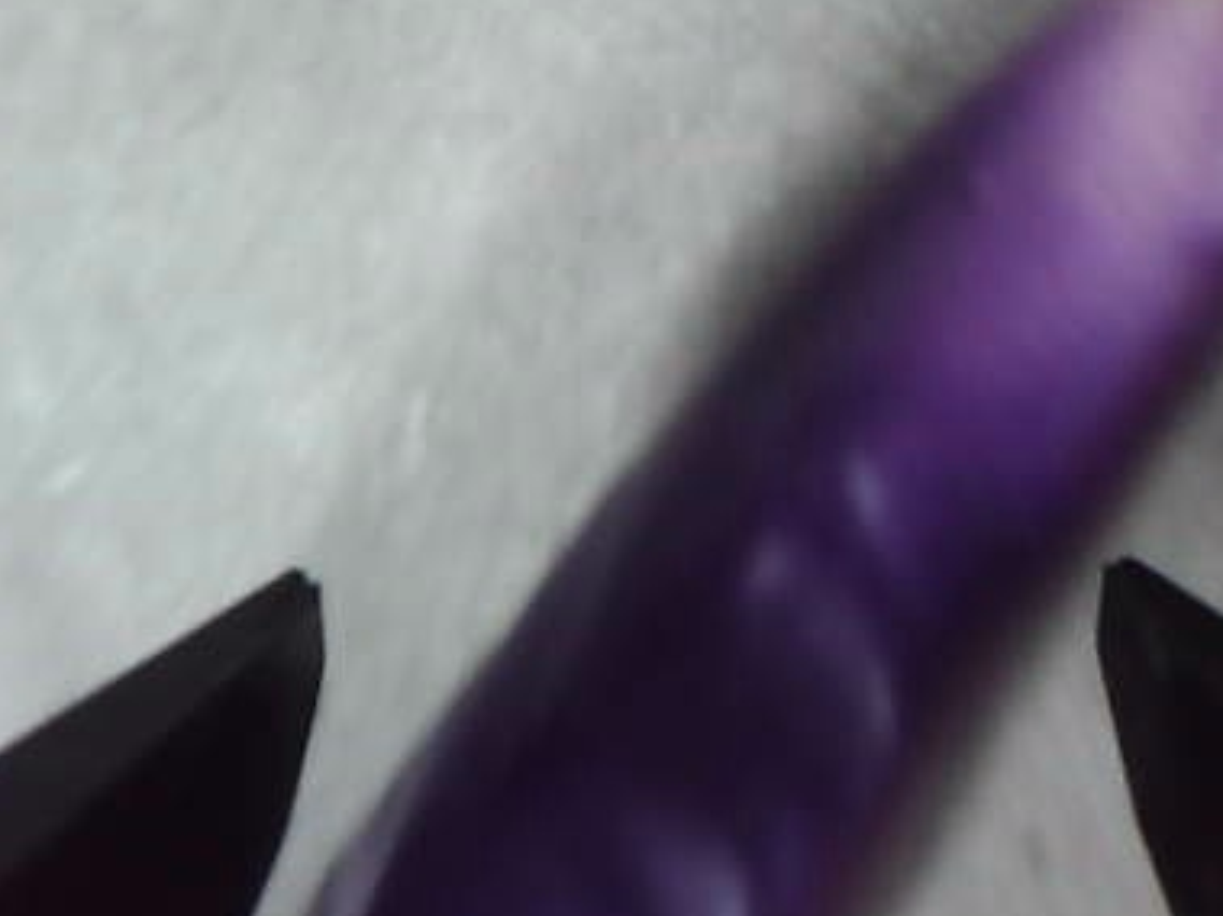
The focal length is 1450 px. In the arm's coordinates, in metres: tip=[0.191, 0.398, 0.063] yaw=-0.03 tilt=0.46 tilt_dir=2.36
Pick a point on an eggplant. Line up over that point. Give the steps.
Eggplant: at (943, 462)
Spot straight below the gripper: (740, 596)
Gap right in the picture: about 0.016 m
Gap up in the picture: about 0.011 m
Picture right, in the arm's axes = (cos(yaw), sin(yaw)) = (cos(-0.03), sin(-0.03)) = (1.000, -0.030)
Picture up, in the arm's axes = (-sin(yaw), cos(yaw)) = (0.030, 1.000)
Move = gap right * picture right + gap up * picture up = 0.016 * (1.000, -0.030) + 0.011 * (0.030, 1.000) = (0.016, 0.011) m
New position = tip + move = (0.191, 0.398) + (0.016, 0.011) = (0.207, 0.409) m
Length of the move = sqrt(0.016^2 + 0.011^2) = 0.019 m
Already lined up (within 0.02 m)? 0.019 < 0.02, so yes
